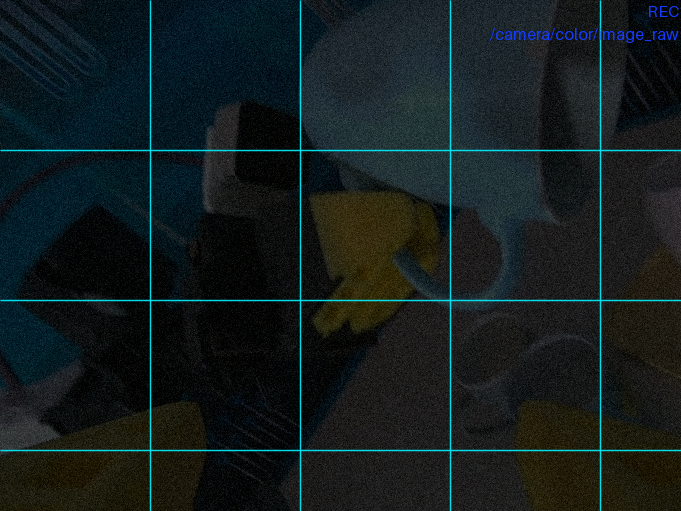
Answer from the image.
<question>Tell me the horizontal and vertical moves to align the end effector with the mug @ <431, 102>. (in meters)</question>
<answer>Right 0.022 m; up 0.054 m.</answer>
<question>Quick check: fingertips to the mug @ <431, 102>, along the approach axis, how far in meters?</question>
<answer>Approximately 0.074 m.</answer>
